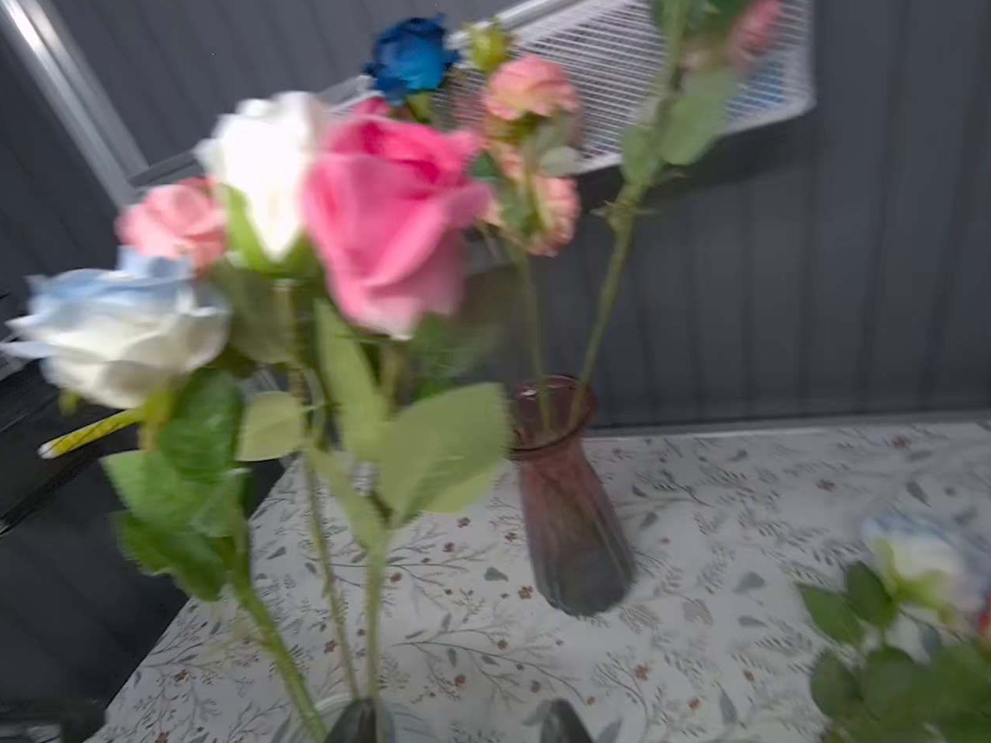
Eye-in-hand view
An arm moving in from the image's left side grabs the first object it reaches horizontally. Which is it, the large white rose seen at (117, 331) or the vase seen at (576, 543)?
the large white rose

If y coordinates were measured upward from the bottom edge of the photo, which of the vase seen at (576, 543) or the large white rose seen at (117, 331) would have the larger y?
the large white rose

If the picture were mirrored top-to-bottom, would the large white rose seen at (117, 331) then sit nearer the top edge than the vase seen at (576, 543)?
no

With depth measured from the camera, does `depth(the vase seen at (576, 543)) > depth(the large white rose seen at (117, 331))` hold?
yes

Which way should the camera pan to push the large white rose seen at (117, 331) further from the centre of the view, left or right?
right

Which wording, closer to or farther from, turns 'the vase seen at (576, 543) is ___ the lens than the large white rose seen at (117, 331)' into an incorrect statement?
closer to

